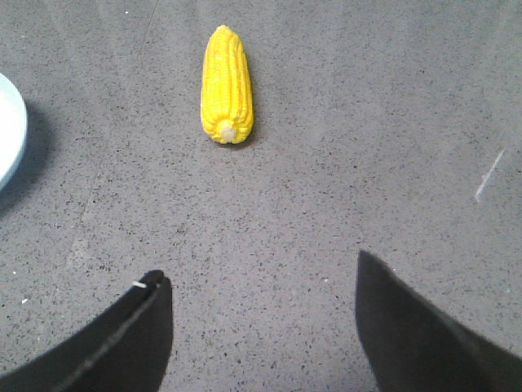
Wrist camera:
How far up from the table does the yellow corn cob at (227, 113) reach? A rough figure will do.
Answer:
5cm
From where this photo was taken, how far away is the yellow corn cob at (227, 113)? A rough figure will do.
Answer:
36cm
